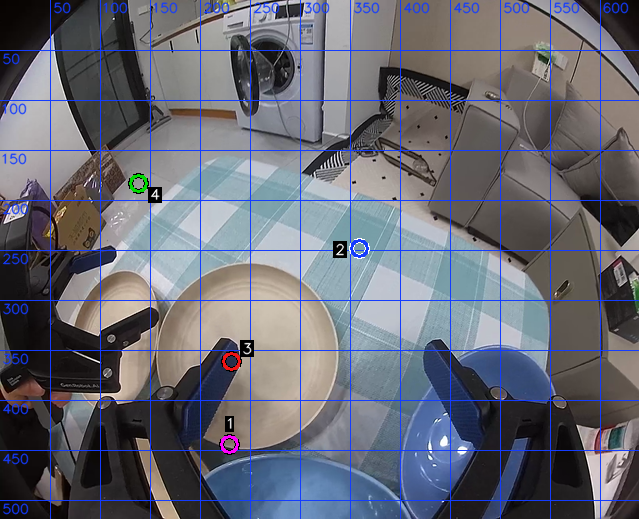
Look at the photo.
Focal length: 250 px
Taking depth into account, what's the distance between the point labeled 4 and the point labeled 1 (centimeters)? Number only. 164.3
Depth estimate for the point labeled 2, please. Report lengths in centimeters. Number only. 31.4
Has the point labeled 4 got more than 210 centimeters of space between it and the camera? nope
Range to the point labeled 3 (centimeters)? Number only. 10.1
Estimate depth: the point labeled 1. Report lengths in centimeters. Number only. 17.2
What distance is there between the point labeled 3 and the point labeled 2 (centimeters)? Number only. 24.1
